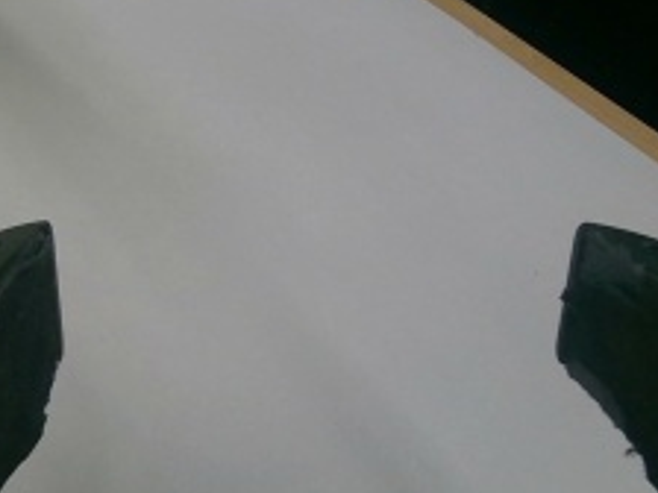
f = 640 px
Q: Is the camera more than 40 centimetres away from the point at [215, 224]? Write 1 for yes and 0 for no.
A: 0
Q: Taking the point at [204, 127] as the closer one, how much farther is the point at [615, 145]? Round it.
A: 13 centimetres
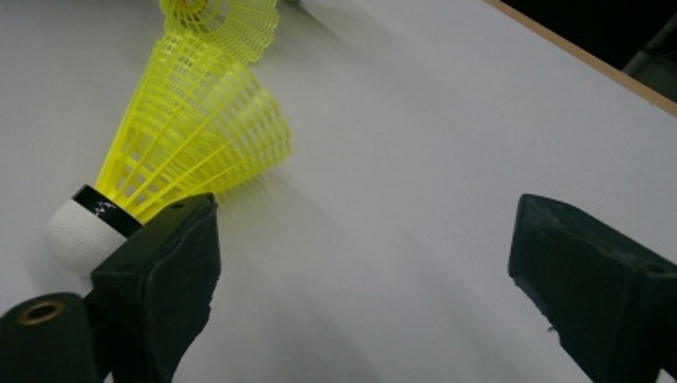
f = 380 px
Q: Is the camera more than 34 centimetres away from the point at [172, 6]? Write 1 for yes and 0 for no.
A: 0
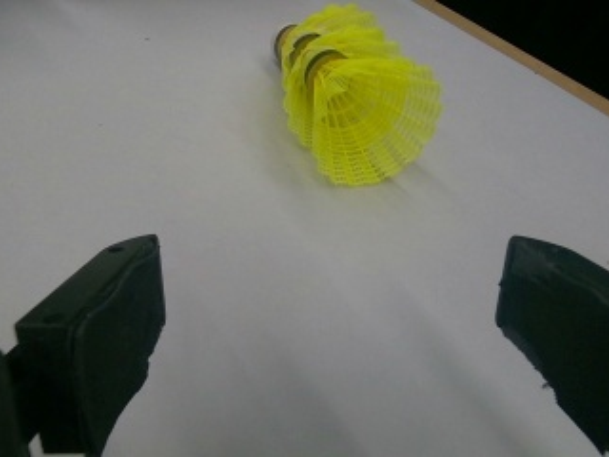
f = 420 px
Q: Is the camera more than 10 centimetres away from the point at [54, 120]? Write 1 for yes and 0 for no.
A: 1
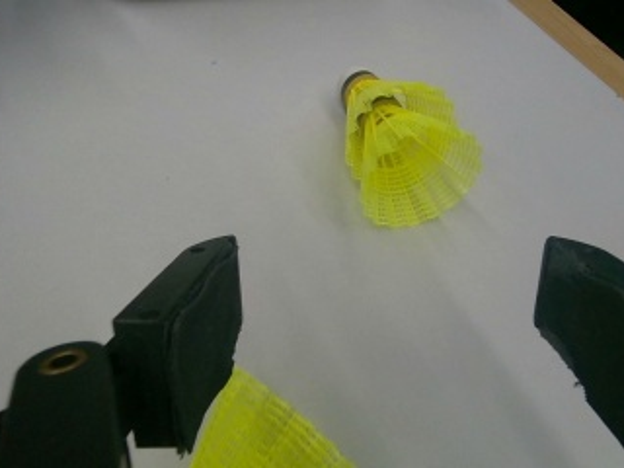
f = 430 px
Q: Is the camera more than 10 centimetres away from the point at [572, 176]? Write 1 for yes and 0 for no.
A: 1
